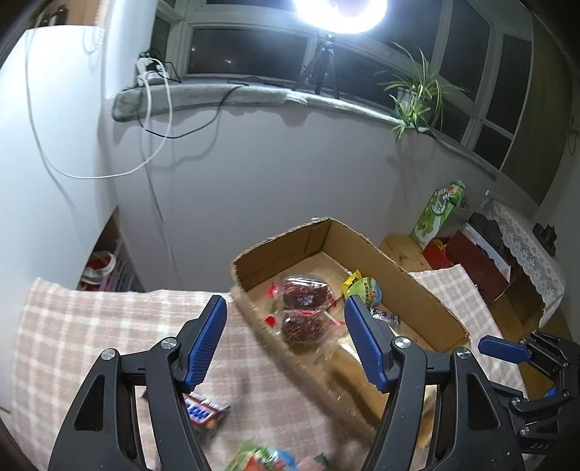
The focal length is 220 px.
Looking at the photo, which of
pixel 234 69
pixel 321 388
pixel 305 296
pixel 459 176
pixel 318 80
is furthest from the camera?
pixel 234 69

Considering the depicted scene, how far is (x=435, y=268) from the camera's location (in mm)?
706

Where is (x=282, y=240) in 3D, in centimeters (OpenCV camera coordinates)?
(-0.4, 0.0, 25.5)

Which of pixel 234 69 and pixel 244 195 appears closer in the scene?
pixel 244 195

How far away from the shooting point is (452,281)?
337mm

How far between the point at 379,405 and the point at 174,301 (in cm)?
23.5

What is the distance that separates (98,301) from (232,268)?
0.609ft

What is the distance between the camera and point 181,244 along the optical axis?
65.7 cm

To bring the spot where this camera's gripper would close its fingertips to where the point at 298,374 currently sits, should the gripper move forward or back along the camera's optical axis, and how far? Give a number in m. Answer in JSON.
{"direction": "forward", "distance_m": 0.048}

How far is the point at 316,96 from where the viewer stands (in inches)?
17.77

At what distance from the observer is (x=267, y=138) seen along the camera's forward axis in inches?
19.70

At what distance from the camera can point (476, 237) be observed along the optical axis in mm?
651

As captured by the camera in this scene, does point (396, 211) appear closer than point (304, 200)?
No

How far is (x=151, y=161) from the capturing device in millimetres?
467

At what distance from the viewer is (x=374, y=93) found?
1087mm

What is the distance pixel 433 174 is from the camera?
2.171 ft

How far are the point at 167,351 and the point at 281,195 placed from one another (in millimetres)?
575

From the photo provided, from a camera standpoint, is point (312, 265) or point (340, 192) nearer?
point (312, 265)

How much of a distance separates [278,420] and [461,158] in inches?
38.07

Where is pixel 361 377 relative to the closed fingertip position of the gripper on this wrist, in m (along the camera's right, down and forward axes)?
(0.064, 0.080, 0.024)

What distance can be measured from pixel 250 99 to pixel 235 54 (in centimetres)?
81.9

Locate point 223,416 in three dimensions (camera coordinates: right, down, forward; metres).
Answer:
(-0.055, 0.154, 0.146)

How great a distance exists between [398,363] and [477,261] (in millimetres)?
813

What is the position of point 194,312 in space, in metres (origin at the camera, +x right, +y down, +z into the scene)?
(-0.102, 0.080, 0.225)

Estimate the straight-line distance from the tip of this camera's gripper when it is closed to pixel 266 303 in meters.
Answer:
0.126

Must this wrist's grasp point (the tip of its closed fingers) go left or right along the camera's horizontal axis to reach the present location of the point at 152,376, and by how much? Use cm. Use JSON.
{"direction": "left", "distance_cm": 4.3}

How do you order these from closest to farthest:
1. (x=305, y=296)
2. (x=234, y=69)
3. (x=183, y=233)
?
(x=305, y=296), (x=183, y=233), (x=234, y=69)
